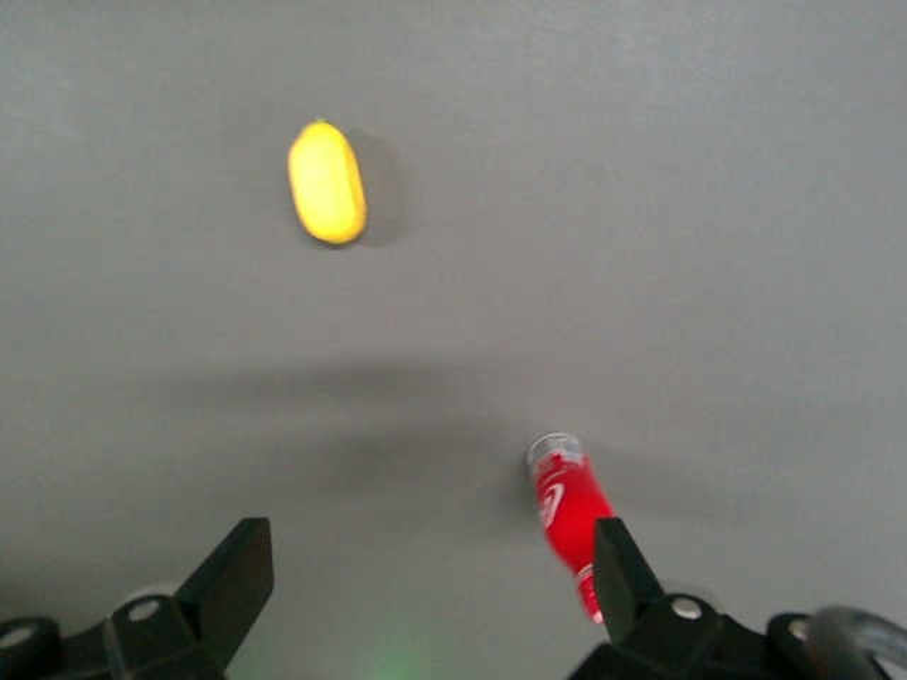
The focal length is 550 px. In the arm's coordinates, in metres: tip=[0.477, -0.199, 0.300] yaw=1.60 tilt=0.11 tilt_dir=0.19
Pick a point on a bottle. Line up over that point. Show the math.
Bottle: at (570, 514)
Where the gripper would land: (443, 319)
Gap right in the picture ≈ 0.084 m
Gap up in the picture ≈ -0.110 m
Picture right, in the arm's axes = (cos(yaw), sin(yaw)) = (cos(1.60), sin(1.60)) = (-0.029, 1.000)
Picture up, in the arm's axes = (-sin(yaw), cos(yaw)) = (-1.000, -0.029)
Move = gap right × picture right + gap up × picture up = 0.084 × (-0.029, 1.000) + (-0.110) × (-1.000, -0.029) = (0.108, 0.087) m
New position = tip + move = (0.477, -0.199) + (0.108, 0.087) = (0.585, -0.112) m
Length of the move = √(0.108² + 0.087²) = 0.139 m
Lined up to begin with (within 0.02 m)? 0.139 ≥ 0.02, so no
